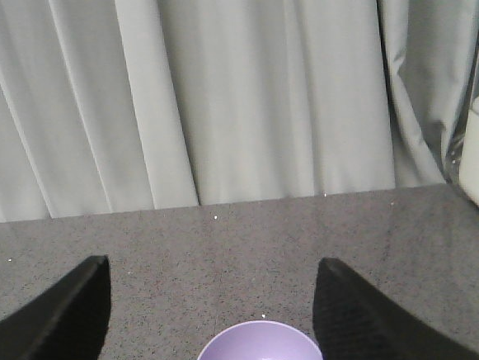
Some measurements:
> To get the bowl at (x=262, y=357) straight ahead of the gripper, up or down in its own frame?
down
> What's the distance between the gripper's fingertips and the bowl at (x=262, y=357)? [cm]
38.5 cm
